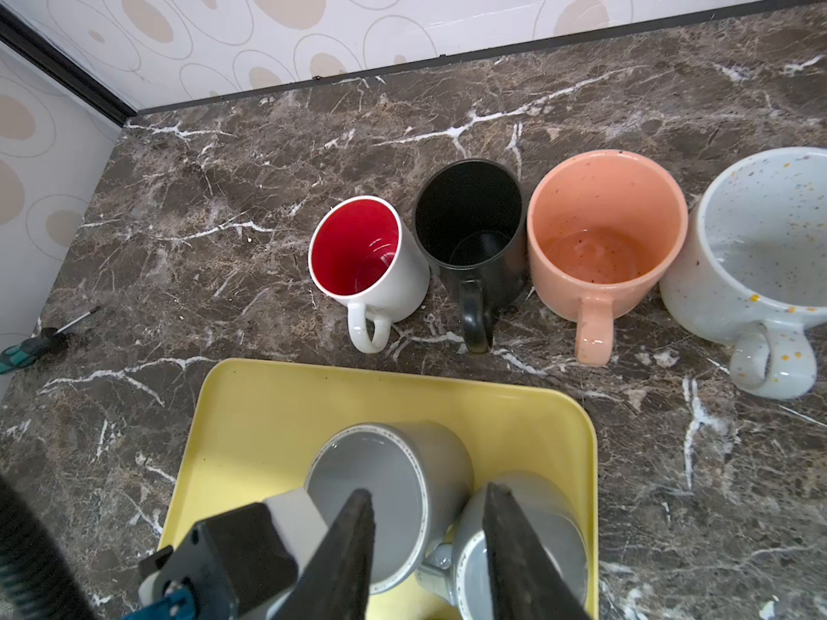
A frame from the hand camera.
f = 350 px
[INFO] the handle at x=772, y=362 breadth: 45 mm
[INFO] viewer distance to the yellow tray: 346 mm
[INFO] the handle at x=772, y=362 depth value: 174 mm
